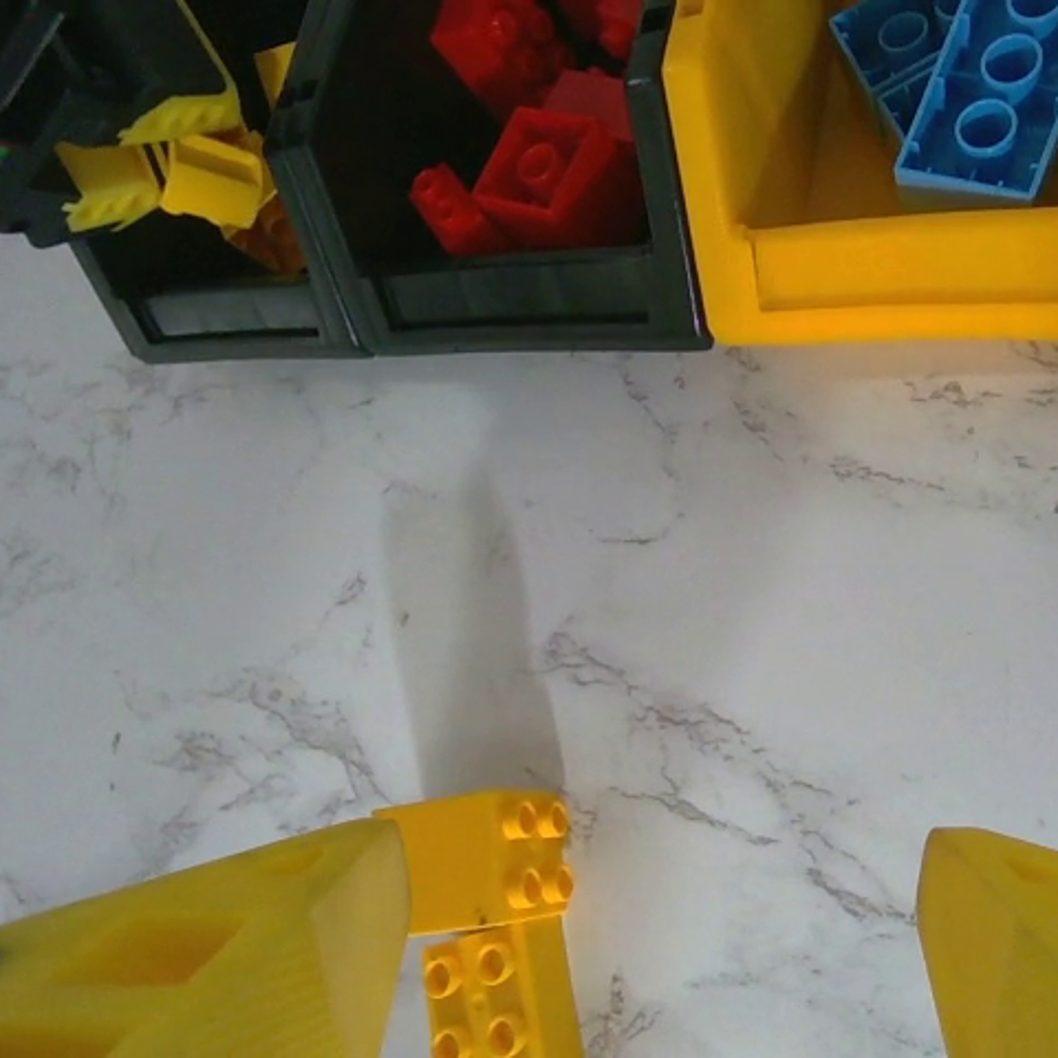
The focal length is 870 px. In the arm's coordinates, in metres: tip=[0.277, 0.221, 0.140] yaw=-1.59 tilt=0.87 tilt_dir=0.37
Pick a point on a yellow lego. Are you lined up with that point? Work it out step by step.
Yellow lego: pixel (486, 849)
Spot straight below the gripper: (891, 864)
Error right in the image ≈ -0.091 m
Error up in the image ≈ 0.003 m
Image right, in the arm's axes = (cos(yaw), sin(yaw)) = (cos(-1.59), sin(-1.59)) = (-0.019, -1.000)
Image up, in the arm's axes = (-sin(yaw), cos(yaw)) = (1.000, -0.019)
Move = error right * image right + error up * image up = -0.091 * (-0.019, -1.000) + 0.003 * (1.000, -0.019) = (0.005, 0.091) m
New position = tip + move = (0.277, 0.221) + (0.005, 0.091) = (0.282, 0.312) m
Distance to move = sqrt(0.005^2 + 0.091^2) = 0.091 m
Lined up (within 0.02 m)? 0.091 >= 0.02, so no
